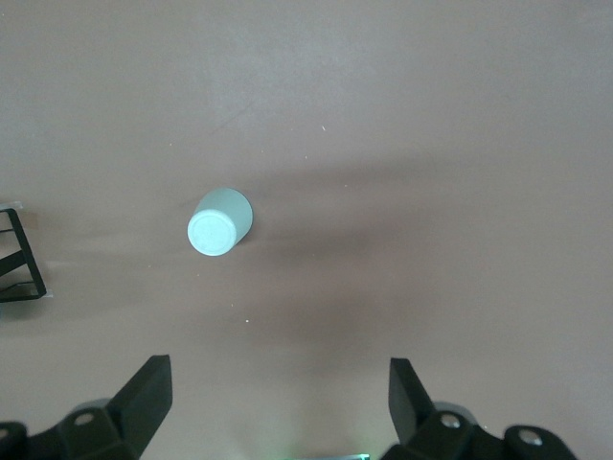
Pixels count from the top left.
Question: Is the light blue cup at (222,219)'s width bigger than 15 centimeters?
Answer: no

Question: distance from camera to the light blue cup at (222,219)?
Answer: 41.8 centimeters

